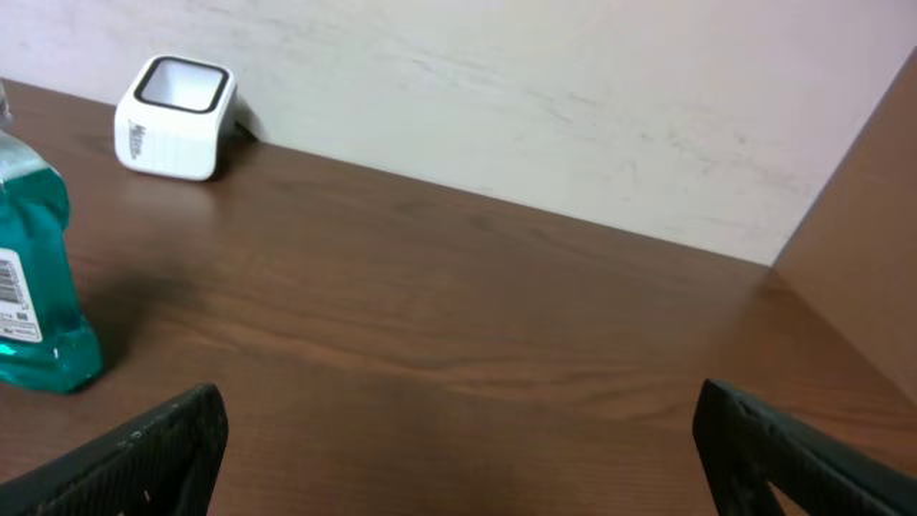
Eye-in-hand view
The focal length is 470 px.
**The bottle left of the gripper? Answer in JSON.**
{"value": true}

